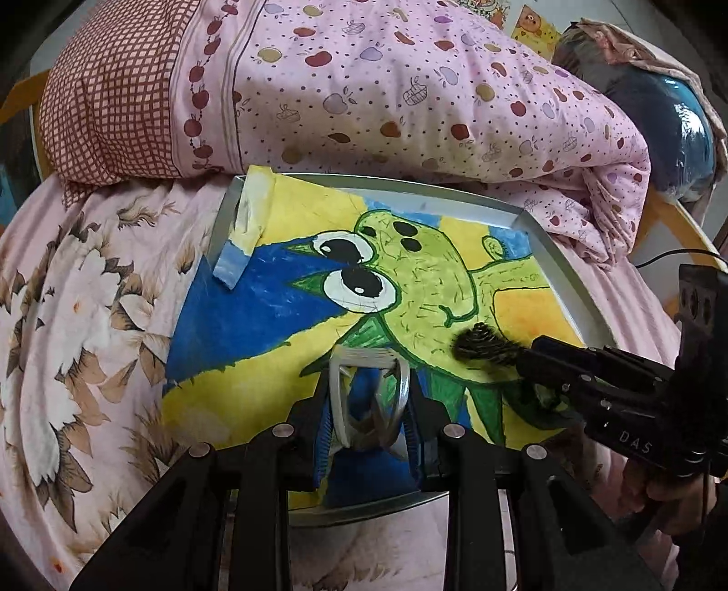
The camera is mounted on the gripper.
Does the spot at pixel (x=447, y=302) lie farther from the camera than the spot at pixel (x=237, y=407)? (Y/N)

Y

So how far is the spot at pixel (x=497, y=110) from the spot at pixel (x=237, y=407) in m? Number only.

0.310

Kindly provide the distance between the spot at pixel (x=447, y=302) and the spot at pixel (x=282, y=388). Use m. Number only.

0.144

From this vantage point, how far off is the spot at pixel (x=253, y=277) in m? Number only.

0.187

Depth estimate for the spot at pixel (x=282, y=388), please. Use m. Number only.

0.148

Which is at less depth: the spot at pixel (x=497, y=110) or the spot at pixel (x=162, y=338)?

spot at pixel (x=162, y=338)

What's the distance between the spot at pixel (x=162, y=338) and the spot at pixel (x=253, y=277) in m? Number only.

0.078

